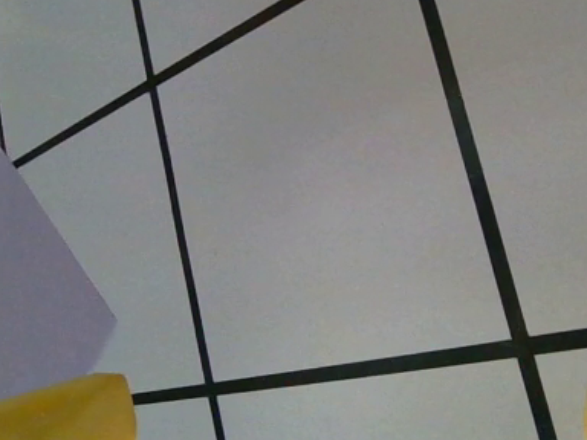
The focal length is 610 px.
3D distance between pixel x=239, y=384 and pixel x=176, y=335 ... 1.2 in
pixel x=176, y=335 distance to camera ... 7.8 in
pixel x=340, y=103 depth from viewpoint ... 6.1 in
farther target (pixel x=191, y=6, pixel x=72, y=216) ... Pixel x=72, y=216
range pixel x=32, y=115 to pixel x=72, y=216 ... 1.9 in
